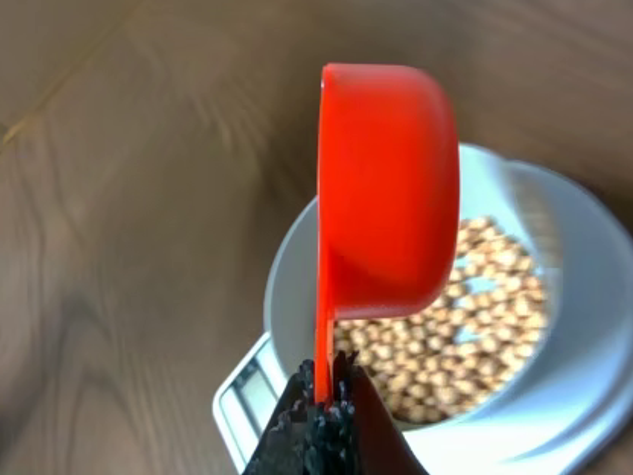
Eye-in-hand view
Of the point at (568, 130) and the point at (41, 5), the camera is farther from the point at (41, 5).
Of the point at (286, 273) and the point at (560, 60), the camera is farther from the point at (560, 60).
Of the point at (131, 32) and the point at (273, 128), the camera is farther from the point at (131, 32).
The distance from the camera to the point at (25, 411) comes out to 428 mm.
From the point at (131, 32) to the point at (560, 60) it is 651 mm.
